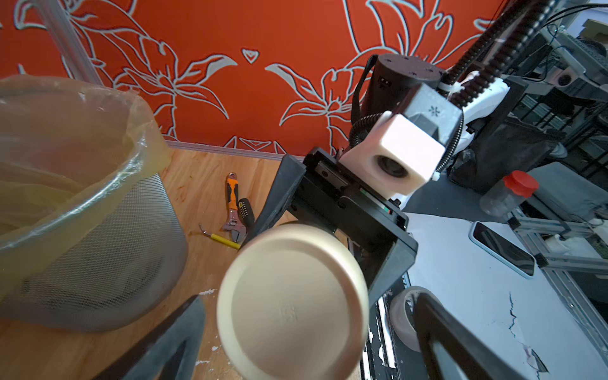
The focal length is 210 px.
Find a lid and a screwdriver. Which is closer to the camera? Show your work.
Lid: pixel (294, 307), depth ≈ 10.0 cm
Screwdriver: pixel (214, 236), depth ≈ 48.2 cm
Compare the depths: 10.0 < 48.2
Answer: lid
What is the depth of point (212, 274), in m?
0.437
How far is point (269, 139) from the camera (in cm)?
74.4
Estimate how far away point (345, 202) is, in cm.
17.0
